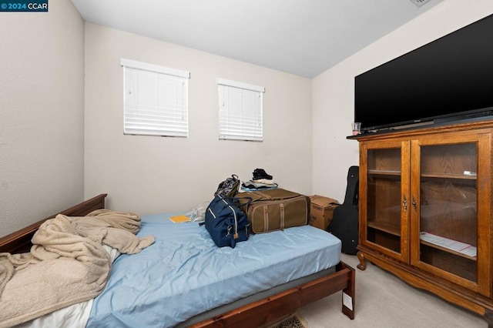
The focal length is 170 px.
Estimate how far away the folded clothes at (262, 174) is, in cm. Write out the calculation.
Endpoints: (252, 177), (272, 177)
Physical span: about 28.6 cm
Span in the image = 272 - 252 = 20 px
Distance from the camera = focal length * physical span / span in the image = 170 * 28.6 / 20 = 243.1 cm
